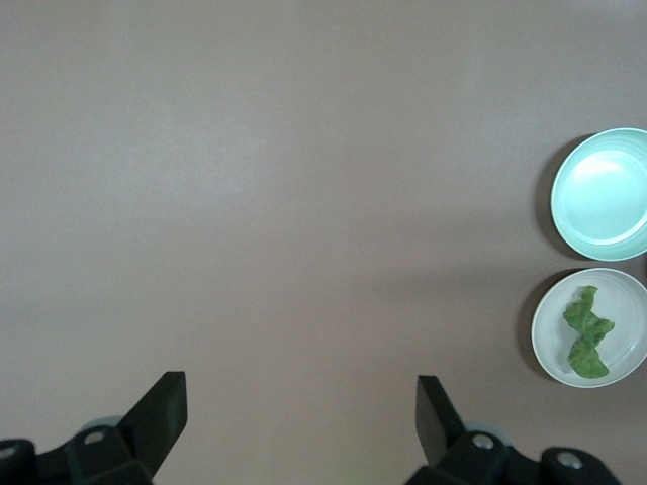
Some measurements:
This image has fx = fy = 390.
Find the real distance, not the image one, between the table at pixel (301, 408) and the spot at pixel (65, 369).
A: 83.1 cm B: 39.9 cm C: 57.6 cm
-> B
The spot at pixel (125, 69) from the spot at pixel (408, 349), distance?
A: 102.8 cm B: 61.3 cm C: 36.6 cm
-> B
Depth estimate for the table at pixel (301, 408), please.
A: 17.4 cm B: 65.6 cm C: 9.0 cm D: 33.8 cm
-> B
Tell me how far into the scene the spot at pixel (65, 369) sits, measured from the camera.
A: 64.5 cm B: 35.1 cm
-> A
